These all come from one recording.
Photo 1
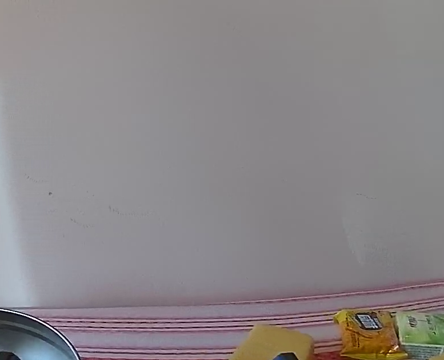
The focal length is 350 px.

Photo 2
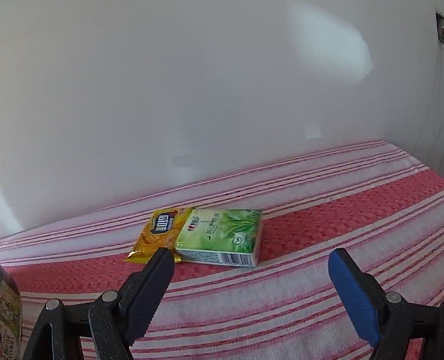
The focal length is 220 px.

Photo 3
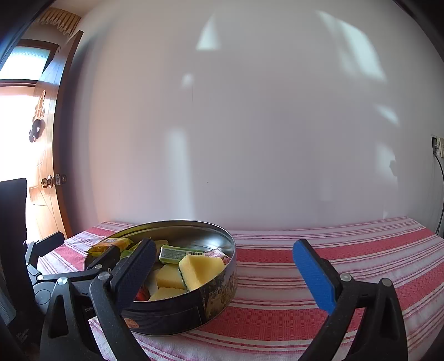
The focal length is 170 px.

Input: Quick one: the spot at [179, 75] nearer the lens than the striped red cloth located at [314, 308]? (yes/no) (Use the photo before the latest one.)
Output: No.
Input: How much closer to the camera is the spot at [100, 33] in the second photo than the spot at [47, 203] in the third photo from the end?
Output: 10.7 centimeters.
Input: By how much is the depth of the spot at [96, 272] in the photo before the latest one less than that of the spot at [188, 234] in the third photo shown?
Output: 8.6 centimeters.
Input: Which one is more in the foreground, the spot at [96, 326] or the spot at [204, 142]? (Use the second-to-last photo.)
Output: The spot at [96, 326].
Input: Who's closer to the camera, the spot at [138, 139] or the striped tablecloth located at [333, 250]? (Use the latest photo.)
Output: The striped tablecloth located at [333, 250].
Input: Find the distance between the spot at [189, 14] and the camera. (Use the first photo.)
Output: About 32.7 centimeters.
